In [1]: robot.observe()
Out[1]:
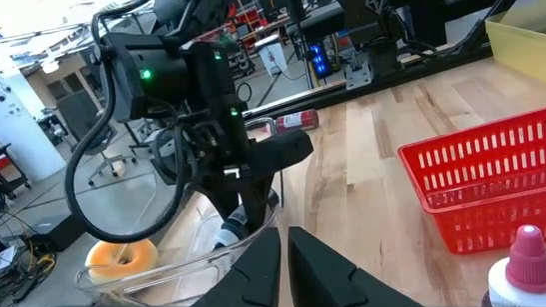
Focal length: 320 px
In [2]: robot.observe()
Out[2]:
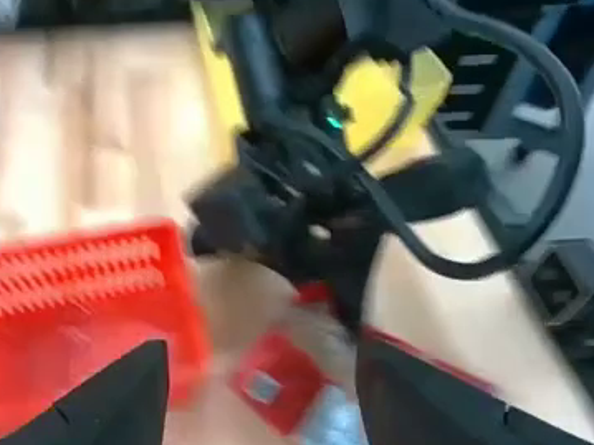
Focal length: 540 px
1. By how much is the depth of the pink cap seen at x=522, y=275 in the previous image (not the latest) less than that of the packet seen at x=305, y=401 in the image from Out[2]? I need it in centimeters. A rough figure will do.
18
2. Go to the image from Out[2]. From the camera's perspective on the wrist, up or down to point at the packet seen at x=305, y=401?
down
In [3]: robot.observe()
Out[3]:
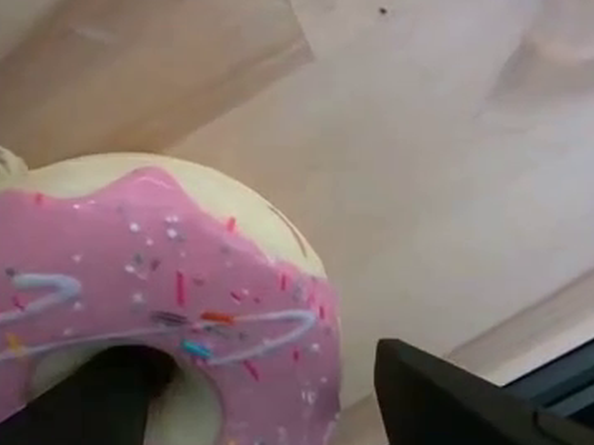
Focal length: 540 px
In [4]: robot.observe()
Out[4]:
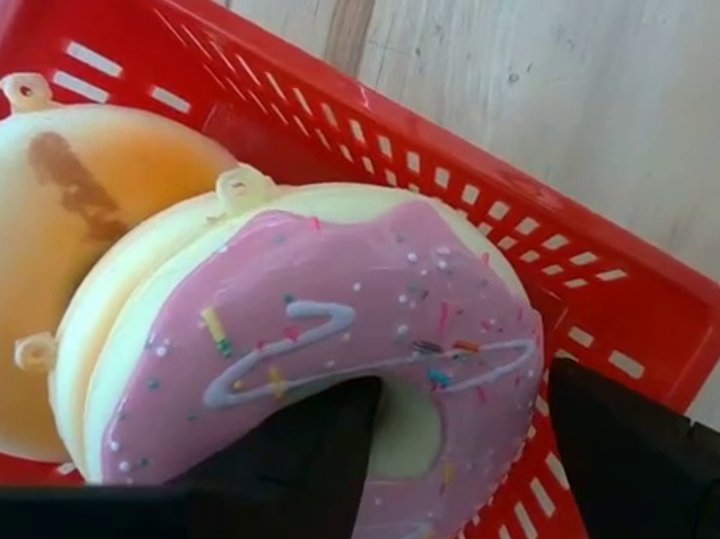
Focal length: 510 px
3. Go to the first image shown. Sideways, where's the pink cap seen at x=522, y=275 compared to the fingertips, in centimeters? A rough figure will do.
10 right
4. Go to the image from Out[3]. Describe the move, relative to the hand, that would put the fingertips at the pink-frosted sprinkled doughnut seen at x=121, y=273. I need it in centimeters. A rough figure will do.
2 left, 3 up, 2 back
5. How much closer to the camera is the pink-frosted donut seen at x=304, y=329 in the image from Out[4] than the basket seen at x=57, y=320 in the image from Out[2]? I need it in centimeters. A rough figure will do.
29
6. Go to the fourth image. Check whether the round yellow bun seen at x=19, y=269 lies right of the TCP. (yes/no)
No.
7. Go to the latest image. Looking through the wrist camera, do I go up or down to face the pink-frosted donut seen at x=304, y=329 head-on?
up
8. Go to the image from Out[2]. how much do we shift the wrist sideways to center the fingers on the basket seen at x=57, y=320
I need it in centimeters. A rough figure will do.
12 left
